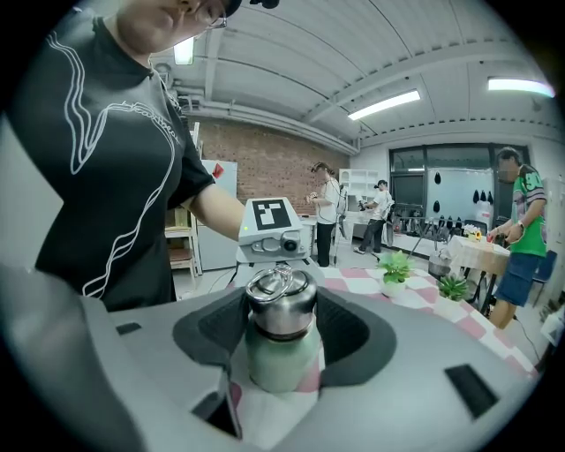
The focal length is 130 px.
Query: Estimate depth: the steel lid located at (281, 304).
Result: 2.9 inches
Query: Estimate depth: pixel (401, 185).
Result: 103.2 inches
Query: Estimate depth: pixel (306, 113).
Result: 89.2 inches
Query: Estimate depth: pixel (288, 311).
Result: 2.9 inches
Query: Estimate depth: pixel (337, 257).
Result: 92.7 inches
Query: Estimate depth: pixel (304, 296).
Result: 3.2 inches
